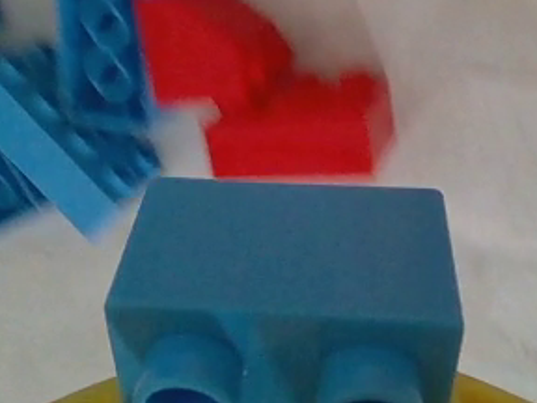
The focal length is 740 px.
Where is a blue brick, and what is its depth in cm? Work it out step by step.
Position in the image: (286, 316)
Endpoints: (119, 381), (451, 384)
Apparent size = sqrt((451 - 119)^2 + (384 - 381)^2) = 332 px
Real size: about 3.2 cm
Distance = focal length * real size / apparent size = 740 * 3.2 / 332 = 7.1 cm
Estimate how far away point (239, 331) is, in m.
0.068
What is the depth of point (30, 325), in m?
0.308
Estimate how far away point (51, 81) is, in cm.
23.7
